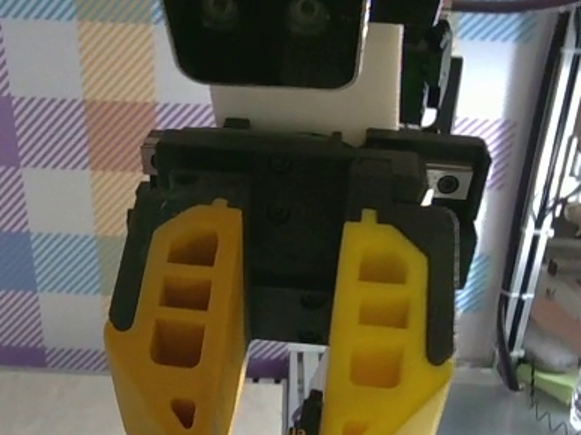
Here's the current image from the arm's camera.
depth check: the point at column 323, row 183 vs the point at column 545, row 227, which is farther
Between the point at column 545, row 227 and the point at column 323, row 183, the one that lies farther from the camera is the point at column 545, row 227.
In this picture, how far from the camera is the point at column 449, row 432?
The scene depth at the point at column 449, row 432 is 67.3 centimetres.
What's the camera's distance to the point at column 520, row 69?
The z-distance from the camera to the point at column 520, row 69 is 70.2 centimetres.
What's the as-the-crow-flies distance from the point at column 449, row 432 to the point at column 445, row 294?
Between the point at column 449, row 432 and the point at column 445, row 294, the distance is 61.3 centimetres.
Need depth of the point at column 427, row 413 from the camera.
From the viewpoint of this photo, the point at column 427, row 413 is 11.5 centimetres away.
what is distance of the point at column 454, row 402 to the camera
The point at column 454, row 402 appears at a camera distance of 72.9 centimetres.
